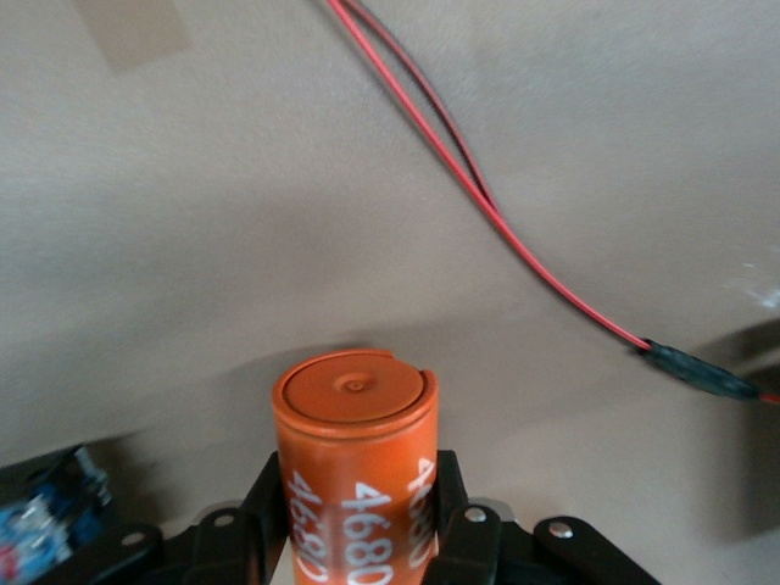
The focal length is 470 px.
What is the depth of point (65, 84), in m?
0.129
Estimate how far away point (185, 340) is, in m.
0.156
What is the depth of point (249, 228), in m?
0.148
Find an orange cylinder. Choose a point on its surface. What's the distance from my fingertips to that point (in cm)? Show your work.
Where the fingertips would meet: at (364, 476), depth ≈ 16.4 cm
Orange cylinder: at (356, 411), depth ≈ 12.3 cm
Forward = object depth - fingertip depth = 12.3 - 16.4 = -4.1 cm
Right of the fingertips ≈ 0.1 cm
Down from the fingertips ≈ -3.3 cm
Straight-line distance = √(forward² + right² + down²) = √((-4.1)² + 0.1² + (-3.3)²) = 5.3 cm
